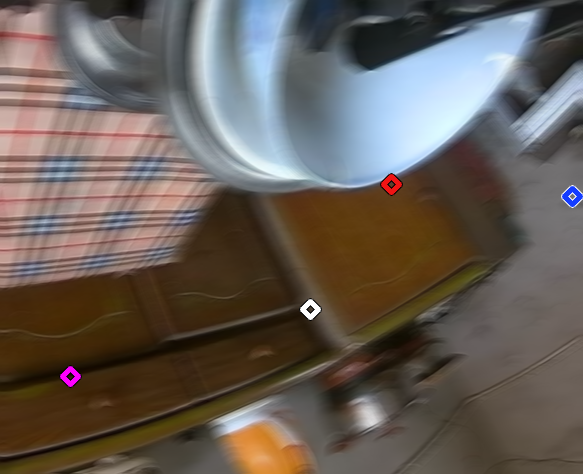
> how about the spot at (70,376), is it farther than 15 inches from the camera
yes
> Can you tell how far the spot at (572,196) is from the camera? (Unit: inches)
approximately 67.9 inches
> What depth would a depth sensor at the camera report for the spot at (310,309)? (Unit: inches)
approximately 44.5 inches
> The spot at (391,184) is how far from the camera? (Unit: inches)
approximately 46.4 inches
